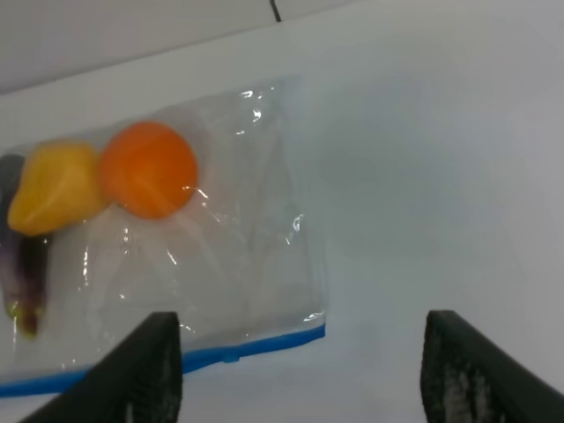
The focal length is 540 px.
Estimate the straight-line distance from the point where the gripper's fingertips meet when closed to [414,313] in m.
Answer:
0.246

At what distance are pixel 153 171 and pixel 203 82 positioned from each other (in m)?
0.147

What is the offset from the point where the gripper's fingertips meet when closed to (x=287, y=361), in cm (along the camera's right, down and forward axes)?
(0.0, 7.0, 23.9)

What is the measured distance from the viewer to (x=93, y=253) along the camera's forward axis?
1.427 ft

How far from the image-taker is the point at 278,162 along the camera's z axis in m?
0.431

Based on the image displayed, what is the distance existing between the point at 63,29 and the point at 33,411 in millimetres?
317

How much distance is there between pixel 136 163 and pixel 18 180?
13.2cm

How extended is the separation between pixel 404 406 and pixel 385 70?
0.865 ft

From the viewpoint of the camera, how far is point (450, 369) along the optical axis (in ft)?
0.331

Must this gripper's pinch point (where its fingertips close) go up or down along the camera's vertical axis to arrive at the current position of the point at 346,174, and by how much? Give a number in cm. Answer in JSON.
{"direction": "up", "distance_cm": 5.8}

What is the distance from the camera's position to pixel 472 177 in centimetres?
37.9

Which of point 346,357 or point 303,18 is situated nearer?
point 346,357

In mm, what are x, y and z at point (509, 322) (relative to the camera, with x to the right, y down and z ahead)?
(138, 68, 330)

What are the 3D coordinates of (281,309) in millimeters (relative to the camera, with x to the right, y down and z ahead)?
(-2, 69, 377)

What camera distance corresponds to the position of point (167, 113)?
1.630 feet

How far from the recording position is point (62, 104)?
53.7cm

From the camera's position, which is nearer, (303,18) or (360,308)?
(360,308)

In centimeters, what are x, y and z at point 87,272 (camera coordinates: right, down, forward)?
(-15.6, 4.8, 43.0)

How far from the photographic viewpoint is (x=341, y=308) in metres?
0.365

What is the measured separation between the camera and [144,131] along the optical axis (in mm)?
404

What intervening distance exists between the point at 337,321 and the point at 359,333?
17 millimetres

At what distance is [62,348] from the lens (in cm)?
41.0

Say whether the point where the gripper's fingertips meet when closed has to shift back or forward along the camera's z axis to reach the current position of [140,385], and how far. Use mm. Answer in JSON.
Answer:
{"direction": "back", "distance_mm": 27}

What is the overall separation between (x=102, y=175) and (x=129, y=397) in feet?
1.089
